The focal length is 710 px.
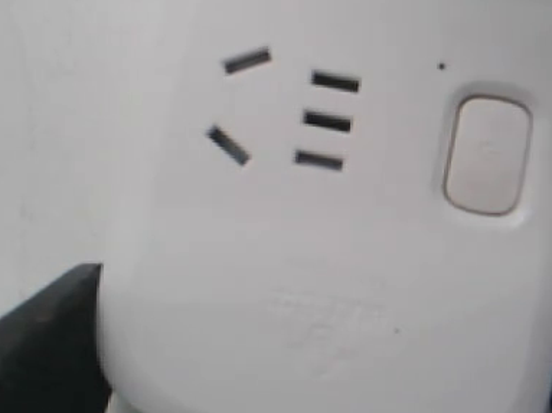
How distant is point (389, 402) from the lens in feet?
0.343

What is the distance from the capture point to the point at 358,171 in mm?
106

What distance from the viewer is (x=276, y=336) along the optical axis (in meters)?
0.107

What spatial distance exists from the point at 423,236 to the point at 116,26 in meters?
0.077

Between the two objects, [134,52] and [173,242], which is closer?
[173,242]

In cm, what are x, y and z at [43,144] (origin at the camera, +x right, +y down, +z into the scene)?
(-4.5, -1.2, 14.3)

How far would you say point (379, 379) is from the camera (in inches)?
4.12

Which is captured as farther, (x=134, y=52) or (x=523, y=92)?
(x=134, y=52)

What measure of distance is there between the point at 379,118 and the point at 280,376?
4.1 centimetres

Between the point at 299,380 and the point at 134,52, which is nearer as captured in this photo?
the point at 299,380

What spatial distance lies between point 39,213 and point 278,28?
6.5cm

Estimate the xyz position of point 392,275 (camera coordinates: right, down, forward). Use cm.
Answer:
(1.7, 1.0, 10.5)

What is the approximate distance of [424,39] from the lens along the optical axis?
0.343 ft

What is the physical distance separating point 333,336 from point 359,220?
17mm

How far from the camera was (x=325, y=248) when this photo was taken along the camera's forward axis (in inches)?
4.20

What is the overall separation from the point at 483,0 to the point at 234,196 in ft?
0.158

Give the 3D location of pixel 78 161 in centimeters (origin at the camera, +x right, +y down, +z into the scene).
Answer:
(-3.9, -0.9, 14.2)

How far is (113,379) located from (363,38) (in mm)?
64

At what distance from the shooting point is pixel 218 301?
0.354 feet

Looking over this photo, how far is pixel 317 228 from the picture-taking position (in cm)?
10.7

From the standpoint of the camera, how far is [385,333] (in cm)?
10.5
